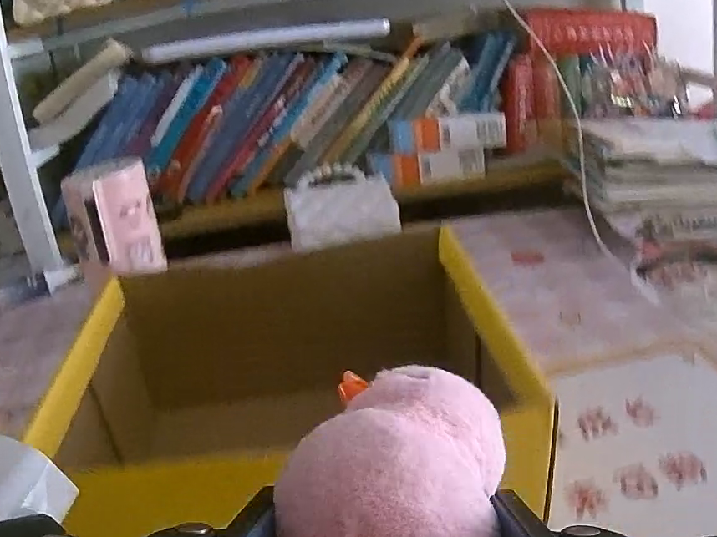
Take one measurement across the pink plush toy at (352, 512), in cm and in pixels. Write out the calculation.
Real size ≈ 4.2 cm
Opposite edges: (276, 516), (490, 506)
Apparent size = sqrt((490 - 276)^2 + (516 - 506)^2) = 214 px
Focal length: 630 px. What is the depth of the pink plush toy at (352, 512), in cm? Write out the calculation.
Depth = focal length * real size / apparent size = 630 * 4.2 / 214 = 12.4 cm
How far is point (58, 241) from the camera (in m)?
0.74
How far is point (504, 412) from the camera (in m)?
0.25
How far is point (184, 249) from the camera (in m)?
0.77
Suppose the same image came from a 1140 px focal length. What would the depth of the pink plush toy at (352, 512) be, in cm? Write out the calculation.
Depth = focal length * real size / apparent size = 1140 * 4.2 / 214 = 22.4 cm
